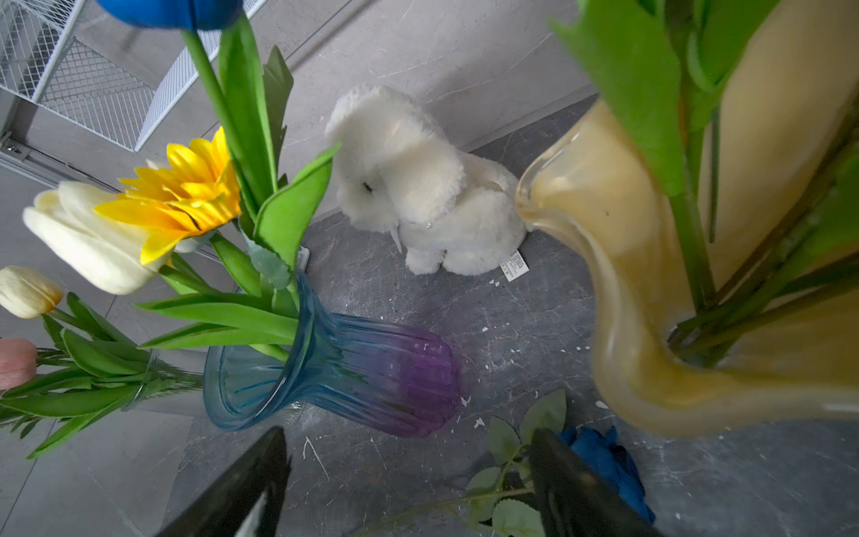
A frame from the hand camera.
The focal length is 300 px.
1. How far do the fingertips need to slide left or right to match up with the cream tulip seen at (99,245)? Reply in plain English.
Roughly 118 millimetres left.
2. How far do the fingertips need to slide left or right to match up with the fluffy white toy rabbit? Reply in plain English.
Roughly 2 millimetres right.
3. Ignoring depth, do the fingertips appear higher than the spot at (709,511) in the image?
Yes.
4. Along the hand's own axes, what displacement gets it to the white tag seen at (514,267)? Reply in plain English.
Go 113 millimetres right, 65 millimetres down and 248 millimetres forward.
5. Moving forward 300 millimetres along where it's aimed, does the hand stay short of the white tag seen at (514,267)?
no
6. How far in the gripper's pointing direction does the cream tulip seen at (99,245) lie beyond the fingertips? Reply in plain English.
40 millimetres or so.
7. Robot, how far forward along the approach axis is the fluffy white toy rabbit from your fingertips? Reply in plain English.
164 millimetres ahead.
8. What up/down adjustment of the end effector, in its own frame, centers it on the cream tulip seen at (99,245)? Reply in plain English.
It's 45 millimetres up in the gripper's frame.
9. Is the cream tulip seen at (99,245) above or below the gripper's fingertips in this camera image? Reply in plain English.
In the camera image, the cream tulip seen at (99,245) is above the gripper's fingertips.
